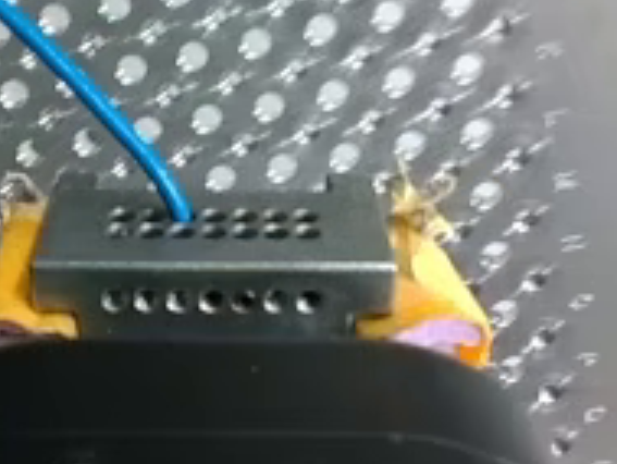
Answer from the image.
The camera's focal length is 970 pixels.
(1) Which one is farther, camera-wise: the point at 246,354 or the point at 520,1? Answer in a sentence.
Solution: The farther one is the point at 520,1.
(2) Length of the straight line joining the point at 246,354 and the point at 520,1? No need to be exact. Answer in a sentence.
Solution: My estimate is 223 millimeters.
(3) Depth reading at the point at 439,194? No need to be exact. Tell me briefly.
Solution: Depth: 310 millimeters.
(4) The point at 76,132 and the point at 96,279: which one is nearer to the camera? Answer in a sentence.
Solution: That's the point at 96,279.
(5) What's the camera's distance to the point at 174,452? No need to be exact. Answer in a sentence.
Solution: It's 78 millimeters away.
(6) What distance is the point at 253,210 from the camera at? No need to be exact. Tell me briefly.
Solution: 125 millimeters from the camera.
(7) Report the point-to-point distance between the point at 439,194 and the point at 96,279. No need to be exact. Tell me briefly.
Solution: Straight line: 206 millimeters.
